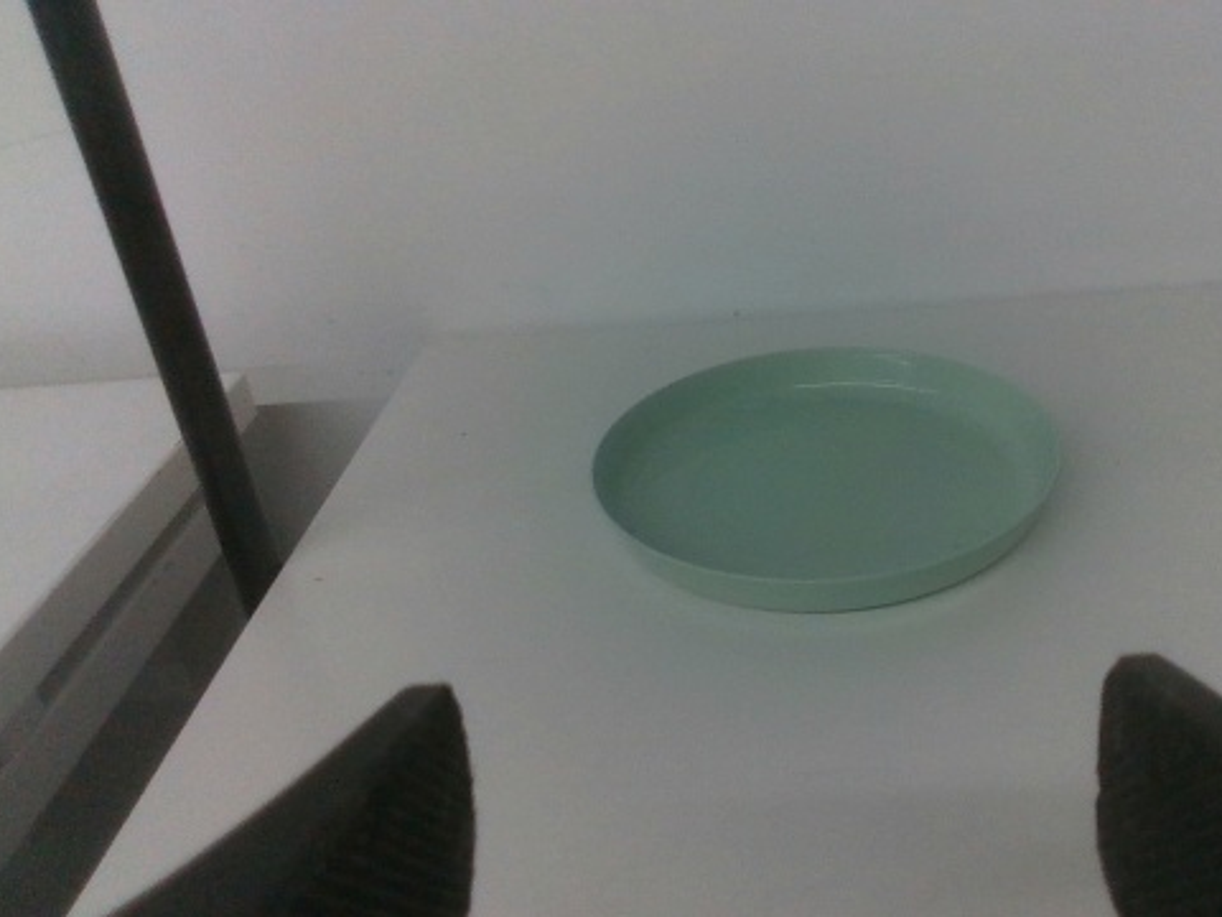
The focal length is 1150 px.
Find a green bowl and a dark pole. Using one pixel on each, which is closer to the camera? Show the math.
Green bowl: at (826, 477), depth ≈ 48.4 cm
Dark pole: at (159, 281), depth ≈ 39.6 cm
Depths: 39.6 < 48.4
Answer: dark pole
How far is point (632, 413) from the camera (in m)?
0.512
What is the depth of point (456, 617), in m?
0.422
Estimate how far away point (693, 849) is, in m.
0.317
